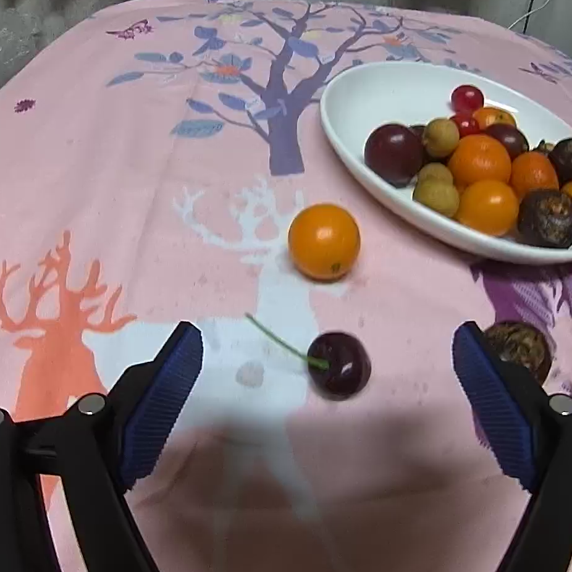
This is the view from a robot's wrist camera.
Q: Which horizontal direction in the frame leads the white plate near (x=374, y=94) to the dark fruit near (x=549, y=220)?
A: Right
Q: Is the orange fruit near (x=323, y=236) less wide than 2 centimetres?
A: No
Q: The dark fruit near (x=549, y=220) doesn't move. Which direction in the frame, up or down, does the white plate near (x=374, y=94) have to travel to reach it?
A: Down
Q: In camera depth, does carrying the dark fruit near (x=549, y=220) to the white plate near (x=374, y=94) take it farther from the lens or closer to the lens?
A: Farther
